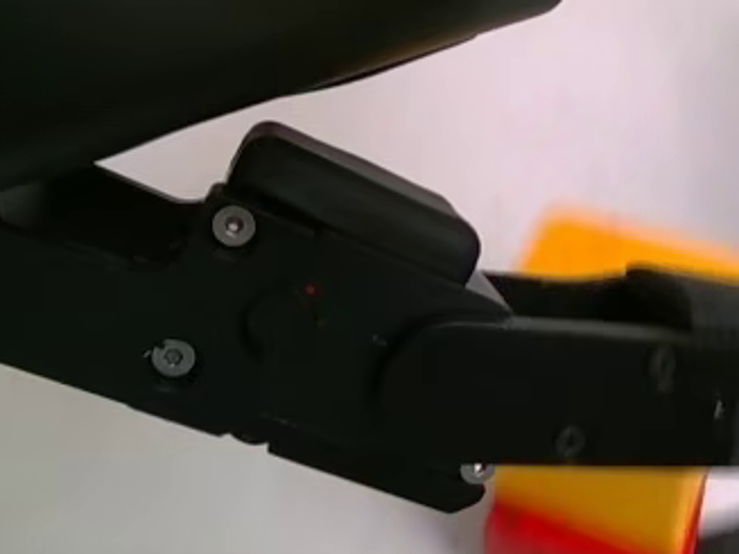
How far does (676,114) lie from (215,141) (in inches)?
7.27

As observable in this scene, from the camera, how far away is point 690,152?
1.074 ft

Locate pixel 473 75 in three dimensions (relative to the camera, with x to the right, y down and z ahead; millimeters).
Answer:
(44, -84, 364)

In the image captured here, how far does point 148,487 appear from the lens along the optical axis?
0.28 meters

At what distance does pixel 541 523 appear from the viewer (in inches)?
7.91

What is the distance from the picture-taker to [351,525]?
0.869 feet

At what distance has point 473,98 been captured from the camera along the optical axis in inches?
14.02

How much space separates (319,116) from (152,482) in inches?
6.17

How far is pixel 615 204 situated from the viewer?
318mm

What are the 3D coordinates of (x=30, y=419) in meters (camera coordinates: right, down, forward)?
(-0.107, 0.045, 0.307)

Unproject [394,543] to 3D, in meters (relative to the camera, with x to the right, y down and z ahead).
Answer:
(0.008, 0.075, 0.260)

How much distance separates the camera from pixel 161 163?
35.7 centimetres

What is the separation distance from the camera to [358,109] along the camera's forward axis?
14.32 inches

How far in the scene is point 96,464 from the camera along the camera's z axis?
0.961 ft

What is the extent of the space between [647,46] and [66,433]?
267mm

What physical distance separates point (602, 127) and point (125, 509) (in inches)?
8.47

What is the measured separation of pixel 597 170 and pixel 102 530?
8.06 inches
